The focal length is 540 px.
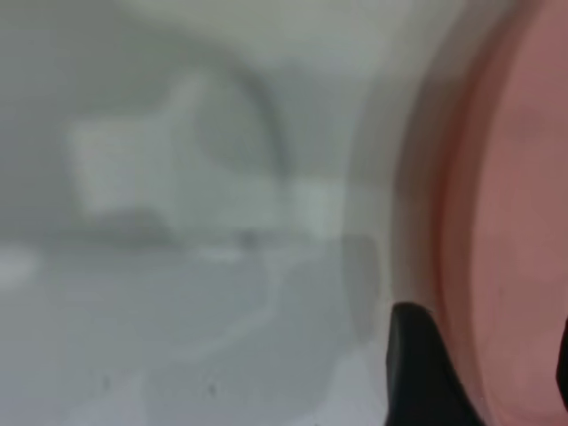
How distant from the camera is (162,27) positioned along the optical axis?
129 millimetres

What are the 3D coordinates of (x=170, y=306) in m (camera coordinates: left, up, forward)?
(0.030, -0.022, 0.138)

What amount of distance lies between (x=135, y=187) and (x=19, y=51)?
3.8cm

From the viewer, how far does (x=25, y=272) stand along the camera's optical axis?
123 mm

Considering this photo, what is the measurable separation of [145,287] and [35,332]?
2.6cm

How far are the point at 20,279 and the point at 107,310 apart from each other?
0.067 ft

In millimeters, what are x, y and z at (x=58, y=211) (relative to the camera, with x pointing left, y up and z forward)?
(52, 2, 124)

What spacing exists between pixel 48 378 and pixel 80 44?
0.251 ft

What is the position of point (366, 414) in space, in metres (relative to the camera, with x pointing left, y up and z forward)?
(-0.024, -0.061, 0.171)

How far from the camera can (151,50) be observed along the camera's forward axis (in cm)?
12.8

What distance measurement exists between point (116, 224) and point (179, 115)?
3.0 cm

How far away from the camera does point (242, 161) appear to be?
141mm

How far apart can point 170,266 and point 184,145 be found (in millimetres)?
31

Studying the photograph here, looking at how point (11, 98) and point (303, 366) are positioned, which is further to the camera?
point (303, 366)

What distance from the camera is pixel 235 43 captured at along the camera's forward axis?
137mm

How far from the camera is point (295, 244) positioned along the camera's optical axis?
0.499 feet

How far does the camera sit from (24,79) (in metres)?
0.118

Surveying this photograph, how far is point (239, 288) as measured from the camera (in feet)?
0.479

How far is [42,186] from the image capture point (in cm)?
12.2
